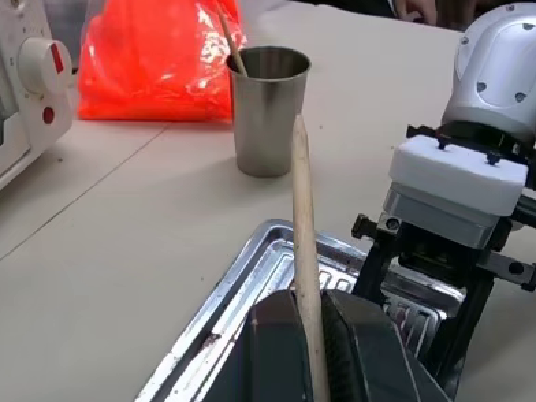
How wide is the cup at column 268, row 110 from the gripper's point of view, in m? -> About 0.051 m.
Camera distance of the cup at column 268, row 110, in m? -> About 0.400 m.
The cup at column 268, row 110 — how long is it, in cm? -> About 10.6 cm.
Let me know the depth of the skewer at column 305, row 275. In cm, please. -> About 9.8 cm.
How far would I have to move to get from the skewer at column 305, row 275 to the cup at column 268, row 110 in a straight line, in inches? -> About 12.9 in.
